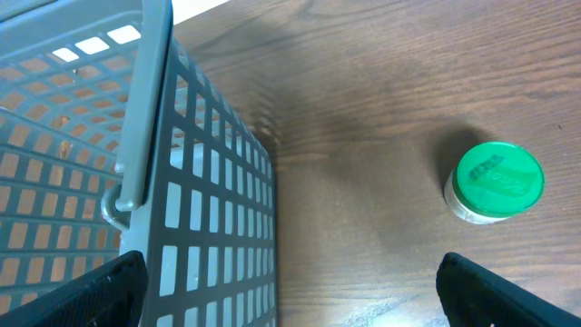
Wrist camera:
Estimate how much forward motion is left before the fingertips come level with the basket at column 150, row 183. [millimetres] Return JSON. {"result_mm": 45}
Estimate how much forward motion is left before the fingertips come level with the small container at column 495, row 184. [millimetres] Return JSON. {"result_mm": 146}
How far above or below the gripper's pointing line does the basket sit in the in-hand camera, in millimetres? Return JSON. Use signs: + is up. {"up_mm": 6}
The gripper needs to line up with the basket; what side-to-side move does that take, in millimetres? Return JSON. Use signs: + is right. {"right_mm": -64}
